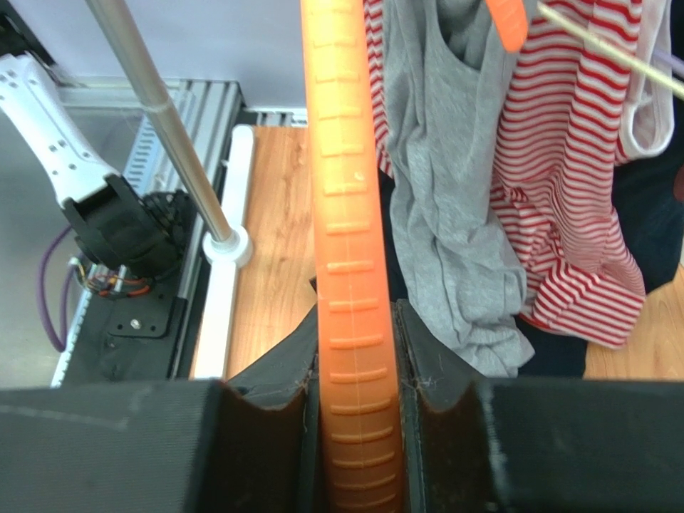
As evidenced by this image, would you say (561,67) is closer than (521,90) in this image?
Yes

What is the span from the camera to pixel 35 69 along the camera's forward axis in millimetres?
517

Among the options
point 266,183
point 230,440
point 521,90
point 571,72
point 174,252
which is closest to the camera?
point 230,440

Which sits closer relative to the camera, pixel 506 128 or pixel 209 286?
pixel 506 128

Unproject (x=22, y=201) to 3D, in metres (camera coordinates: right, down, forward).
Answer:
(-0.440, -0.075, 0.657)

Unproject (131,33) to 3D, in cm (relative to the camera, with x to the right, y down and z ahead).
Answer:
(-14.0, -14.9, 31.3)

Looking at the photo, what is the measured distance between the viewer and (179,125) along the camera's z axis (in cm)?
39.6

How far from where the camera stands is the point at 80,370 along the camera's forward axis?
0.542m

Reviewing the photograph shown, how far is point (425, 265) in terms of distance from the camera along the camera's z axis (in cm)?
47.7

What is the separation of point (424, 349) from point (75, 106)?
31.72 inches

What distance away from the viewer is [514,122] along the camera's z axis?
0.316 metres

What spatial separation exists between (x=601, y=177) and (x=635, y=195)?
68 millimetres

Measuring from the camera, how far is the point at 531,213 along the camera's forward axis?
1.441 feet

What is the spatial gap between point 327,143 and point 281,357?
0.044 m

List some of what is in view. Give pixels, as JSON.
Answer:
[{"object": "orange hanger", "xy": [340, 161]}]

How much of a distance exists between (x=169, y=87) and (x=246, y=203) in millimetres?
269

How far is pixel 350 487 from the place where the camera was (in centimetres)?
8.1

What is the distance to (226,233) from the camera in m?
0.551
